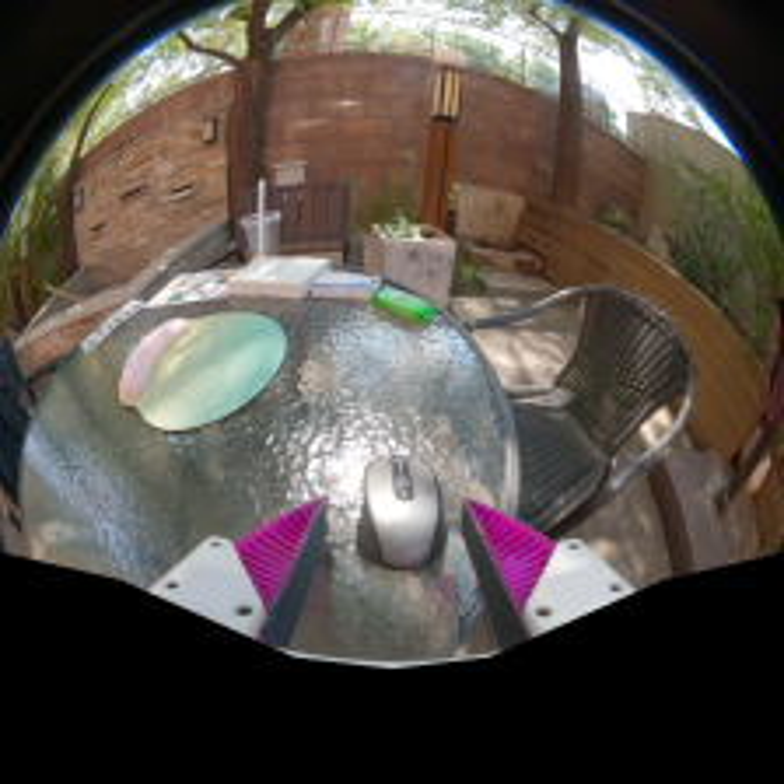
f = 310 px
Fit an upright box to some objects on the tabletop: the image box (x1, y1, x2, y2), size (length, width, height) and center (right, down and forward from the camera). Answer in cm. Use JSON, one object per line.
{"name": "silver computer mouse", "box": [357, 458, 448, 570], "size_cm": [7.6, 5.8, 3.4], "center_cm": [0.8, 8.7, 20.2]}

